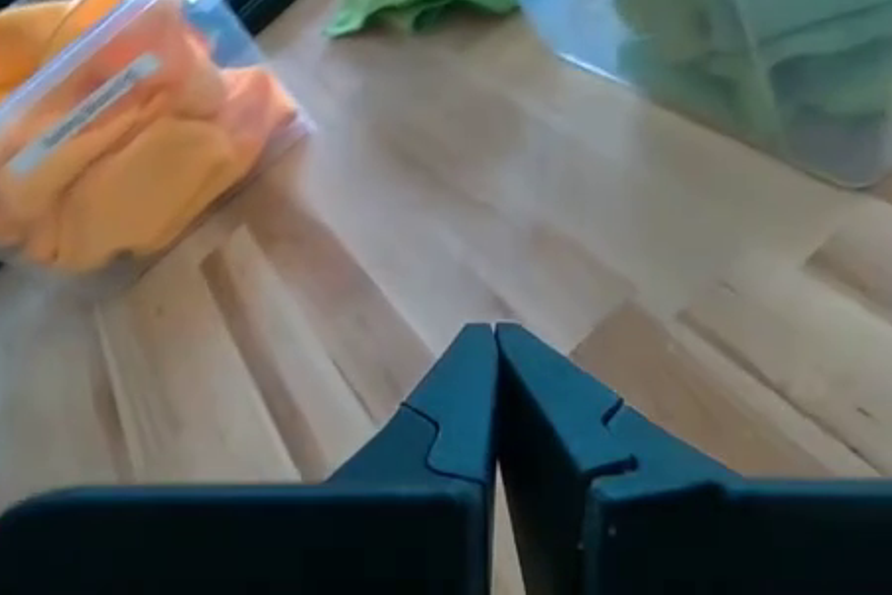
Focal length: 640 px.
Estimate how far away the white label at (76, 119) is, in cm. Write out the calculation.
True span ~ 10.9 cm
Endpoints: (12, 170), (154, 58)
Span in the image = sqrt((154 - 12)**2 + (170 - 58)**2) = 181 px
Distance from the camera = focal length * true span / span in the image = 640 * 10.9 / 181 = 38.5 cm
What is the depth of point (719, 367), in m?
0.25
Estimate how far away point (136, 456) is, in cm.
37.2
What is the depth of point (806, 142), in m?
0.27
